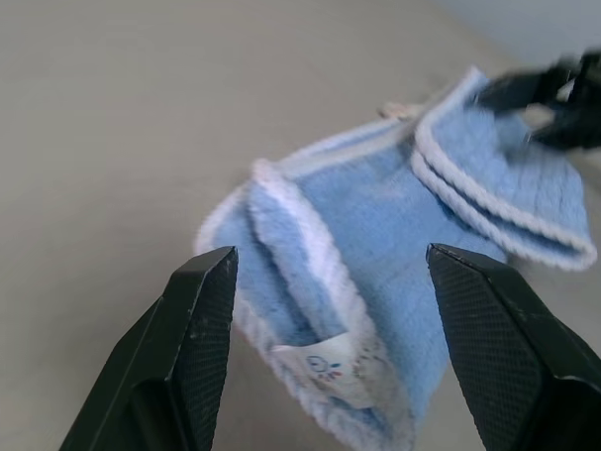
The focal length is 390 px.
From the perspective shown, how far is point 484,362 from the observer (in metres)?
0.076

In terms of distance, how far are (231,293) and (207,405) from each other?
0.035m

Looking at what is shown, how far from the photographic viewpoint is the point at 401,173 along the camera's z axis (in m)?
0.204

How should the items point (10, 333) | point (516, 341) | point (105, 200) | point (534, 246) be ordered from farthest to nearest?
point (534, 246), point (105, 200), point (10, 333), point (516, 341)

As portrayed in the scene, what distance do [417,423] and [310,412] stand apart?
0.035 metres

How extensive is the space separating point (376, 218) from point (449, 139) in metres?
0.089

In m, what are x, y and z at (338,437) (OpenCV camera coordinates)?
(0.011, 0.063, 0.115)

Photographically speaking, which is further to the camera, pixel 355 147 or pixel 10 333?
pixel 355 147

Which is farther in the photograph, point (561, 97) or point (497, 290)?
point (561, 97)

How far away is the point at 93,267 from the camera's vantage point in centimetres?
12.3

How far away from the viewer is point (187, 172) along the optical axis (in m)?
0.165

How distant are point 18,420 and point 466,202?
7.68 inches

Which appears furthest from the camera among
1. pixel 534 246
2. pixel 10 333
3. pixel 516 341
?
pixel 534 246

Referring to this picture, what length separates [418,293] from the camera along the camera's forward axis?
6.11 inches

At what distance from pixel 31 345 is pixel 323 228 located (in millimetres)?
91

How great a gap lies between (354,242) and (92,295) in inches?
3.82

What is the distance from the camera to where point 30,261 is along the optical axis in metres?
0.116

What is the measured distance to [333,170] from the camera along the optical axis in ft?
0.590

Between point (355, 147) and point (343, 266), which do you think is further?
point (355, 147)

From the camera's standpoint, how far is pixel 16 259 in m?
0.115

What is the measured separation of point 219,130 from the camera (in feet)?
0.631

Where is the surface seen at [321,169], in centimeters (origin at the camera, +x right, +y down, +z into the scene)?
(0.9, -2.5, 17.6)

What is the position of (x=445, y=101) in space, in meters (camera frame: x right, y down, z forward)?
(0.092, -0.079, 0.248)
